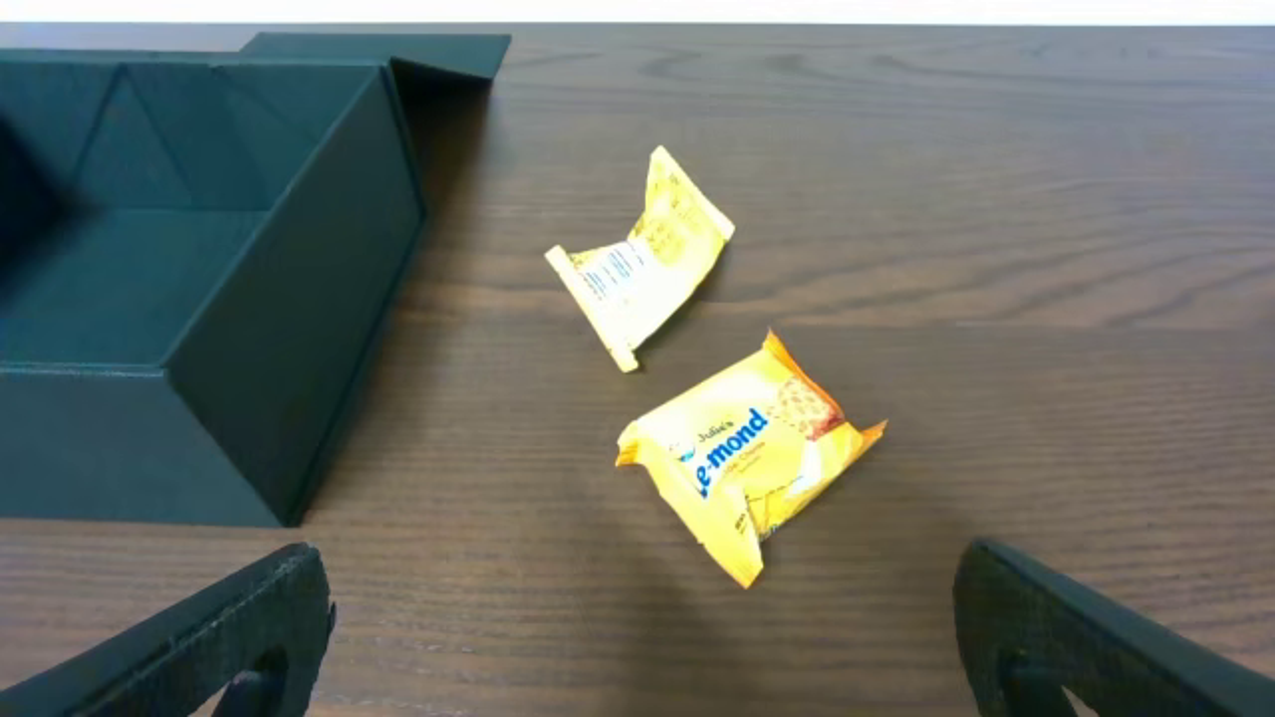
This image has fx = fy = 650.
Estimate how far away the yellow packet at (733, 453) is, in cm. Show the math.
Actual size ≈ 6.5 cm
Endpoints: (679, 516), (804, 374)
Size in the image = √((804 − 679)² + (516 − 374)²) = 189 px
Depth = focal length × actual size ÷ size in the image = 650 × 6.5 ÷ 189 = 22.4 cm
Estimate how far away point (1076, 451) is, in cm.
23.5
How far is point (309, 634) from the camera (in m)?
0.093
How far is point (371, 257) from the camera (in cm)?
27.1
